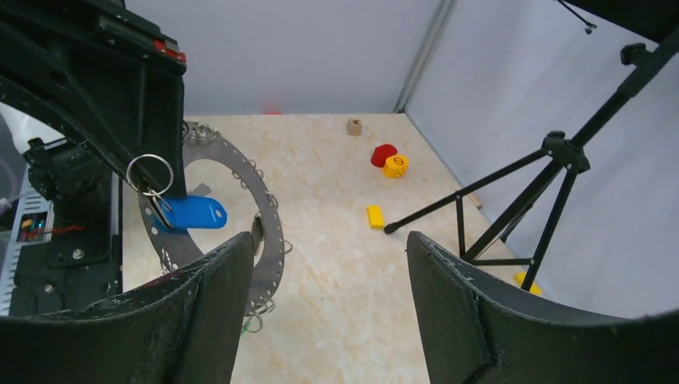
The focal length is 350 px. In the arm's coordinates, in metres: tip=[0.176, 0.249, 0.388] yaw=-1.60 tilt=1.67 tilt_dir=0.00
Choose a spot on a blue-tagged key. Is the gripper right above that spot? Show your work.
Blue-tagged key: pixel (190, 214)
Going straight down, the gripper lands: below the picture
Gap right in the picture ≈ -0.071 m
Gap up in the picture ≈ 0.045 m
Picture right, in the arm's axes = (cos(yaw), sin(yaw)) = (cos(-1.60), sin(-1.60)) = (-0.029, -1.000)
Picture up, in the arm's axes = (-sin(yaw), cos(yaw)) = (1.000, -0.029)
Move = gap right × picture right + gap up × picture up = -0.071 × (-0.029, -1.000) + 0.045 × (1.000, -0.029) = (0.047, 0.070) m
New position = tip + move = (0.176, 0.249) + (0.047, 0.070) = (0.223, 0.319) m
Distance to move = √(0.047² + 0.070²) = 0.084 m
Lined up (within 0.02 m)? 0.084 ≥ 0.02, so no
